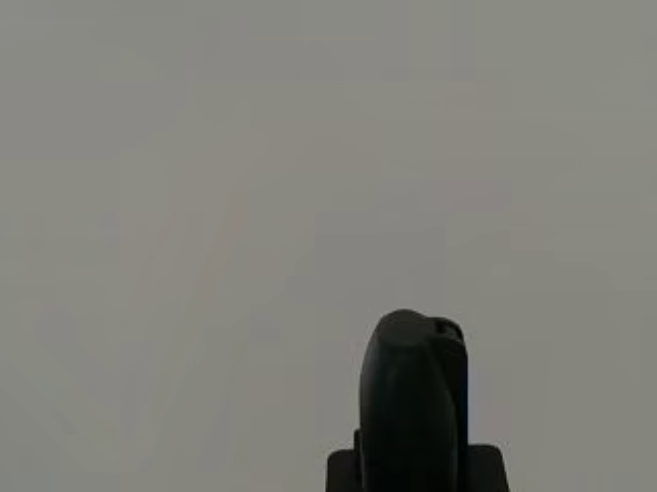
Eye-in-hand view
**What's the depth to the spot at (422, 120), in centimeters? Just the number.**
54.5

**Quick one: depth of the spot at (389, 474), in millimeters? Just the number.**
147

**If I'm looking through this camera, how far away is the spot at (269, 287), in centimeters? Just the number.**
62.6

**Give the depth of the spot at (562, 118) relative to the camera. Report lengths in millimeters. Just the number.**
503

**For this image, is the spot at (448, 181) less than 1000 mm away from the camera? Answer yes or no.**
yes

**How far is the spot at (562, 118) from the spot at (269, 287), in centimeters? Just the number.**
25.5

